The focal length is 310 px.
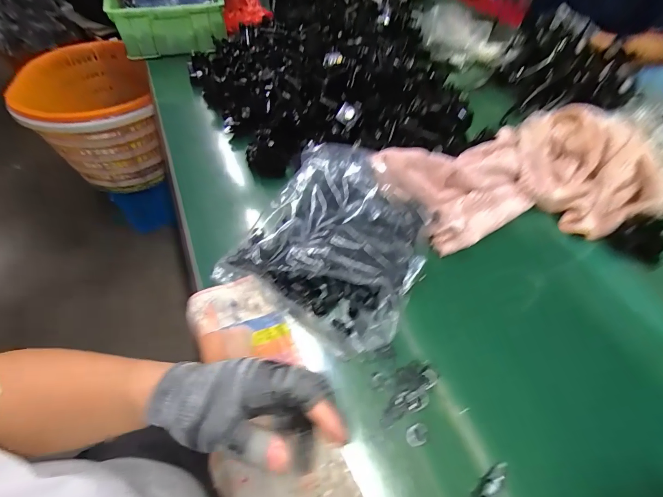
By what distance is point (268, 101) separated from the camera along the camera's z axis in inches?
25.11

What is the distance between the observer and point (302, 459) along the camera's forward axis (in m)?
0.267

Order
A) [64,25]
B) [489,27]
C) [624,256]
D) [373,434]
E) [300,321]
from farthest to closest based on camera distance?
[64,25]
[489,27]
[624,256]
[300,321]
[373,434]

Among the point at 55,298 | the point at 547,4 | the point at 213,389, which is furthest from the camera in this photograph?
the point at 55,298

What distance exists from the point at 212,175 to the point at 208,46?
0.345 metres

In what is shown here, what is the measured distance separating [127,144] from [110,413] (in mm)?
987

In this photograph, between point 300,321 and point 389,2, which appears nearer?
point 300,321

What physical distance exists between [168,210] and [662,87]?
1938 mm

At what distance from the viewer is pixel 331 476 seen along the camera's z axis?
12.45 inches

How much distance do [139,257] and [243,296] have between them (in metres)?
1.281

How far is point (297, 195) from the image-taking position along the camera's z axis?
0.466m

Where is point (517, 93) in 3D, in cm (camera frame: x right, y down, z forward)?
(46.4, -38.6, 77.0)

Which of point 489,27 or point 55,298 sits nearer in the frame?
point 489,27

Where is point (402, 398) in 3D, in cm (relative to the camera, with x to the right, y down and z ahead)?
(8.3, 17.6, 36.4)

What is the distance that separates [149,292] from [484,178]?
1496mm

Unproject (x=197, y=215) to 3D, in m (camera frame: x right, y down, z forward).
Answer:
(-0.458, -0.113, 1.054)

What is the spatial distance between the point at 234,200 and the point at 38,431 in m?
0.838

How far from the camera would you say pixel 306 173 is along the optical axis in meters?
0.466

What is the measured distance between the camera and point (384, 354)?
398 mm

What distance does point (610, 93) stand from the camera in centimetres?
69.3

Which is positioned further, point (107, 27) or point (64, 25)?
point (64, 25)

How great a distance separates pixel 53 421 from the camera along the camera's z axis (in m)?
0.279

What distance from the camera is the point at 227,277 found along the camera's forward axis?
17.36 inches
